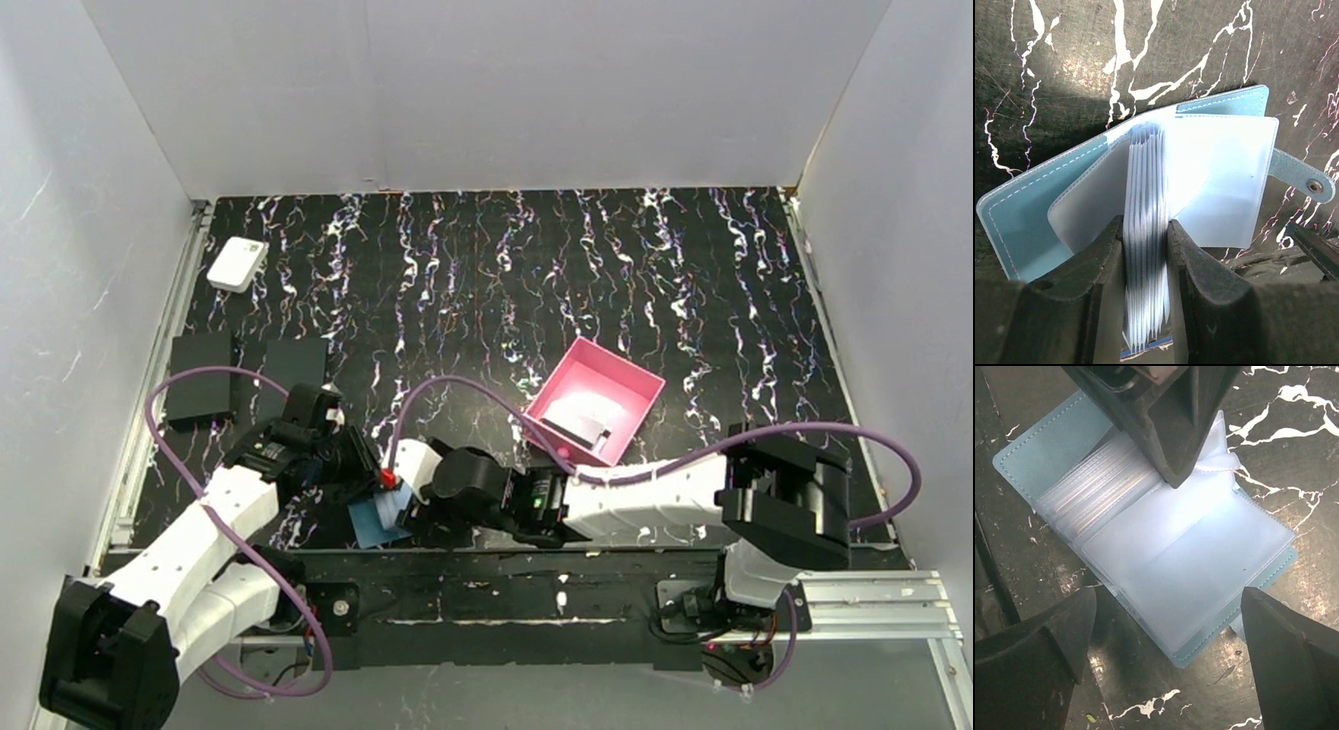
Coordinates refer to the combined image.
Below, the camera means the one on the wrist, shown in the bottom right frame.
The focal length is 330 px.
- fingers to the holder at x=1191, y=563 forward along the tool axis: 32 mm
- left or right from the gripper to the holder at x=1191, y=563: Right
